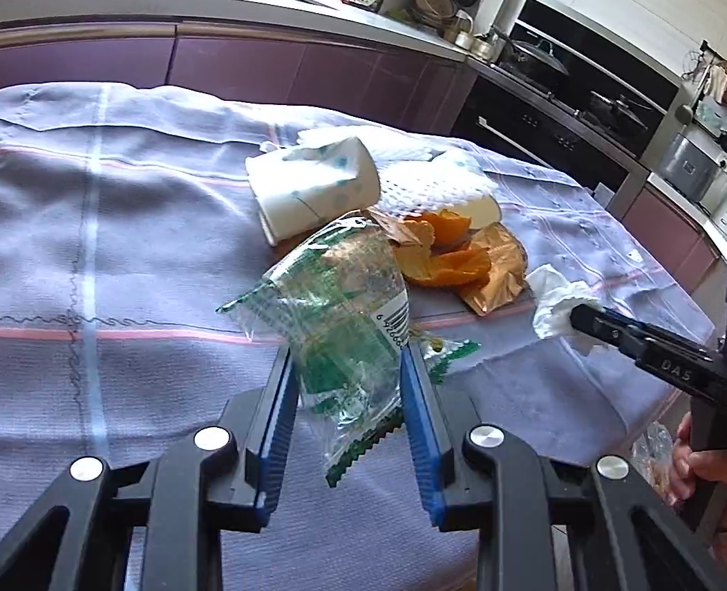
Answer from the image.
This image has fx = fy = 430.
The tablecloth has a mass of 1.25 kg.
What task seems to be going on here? Clearing trash off a table
For this image, determine the depth of the spot at [200, 520]. In centimetres, please. 5.8 centimeters.
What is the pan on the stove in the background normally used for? It is normally used for cooking food over heat.
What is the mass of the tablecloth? 1.25 kg
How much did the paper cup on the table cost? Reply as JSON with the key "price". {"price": "can't tell from the photo"}
Let me know the depth of the green plastic wrapper seen at [344, 349]. In centimetres, please. 12.0 centimeters.
